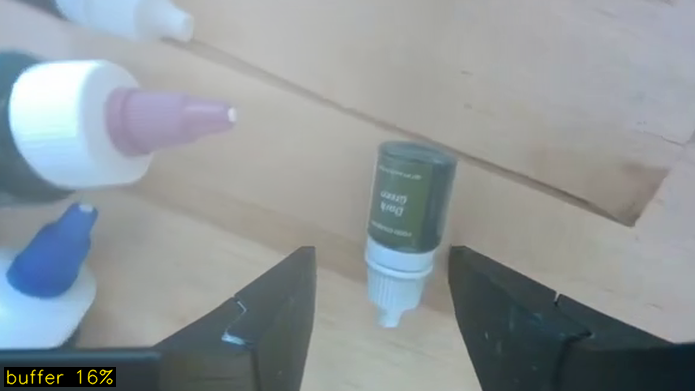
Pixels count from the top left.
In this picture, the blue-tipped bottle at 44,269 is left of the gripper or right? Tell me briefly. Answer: Going by the photo, left.
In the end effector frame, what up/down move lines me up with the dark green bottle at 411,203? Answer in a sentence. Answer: Nudge it 1.0 in up.
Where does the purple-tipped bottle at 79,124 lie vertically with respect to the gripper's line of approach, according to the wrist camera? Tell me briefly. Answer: Target offset 1.7 in up.
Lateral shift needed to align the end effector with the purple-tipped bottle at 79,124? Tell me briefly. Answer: Just about 2.6 in to the left.
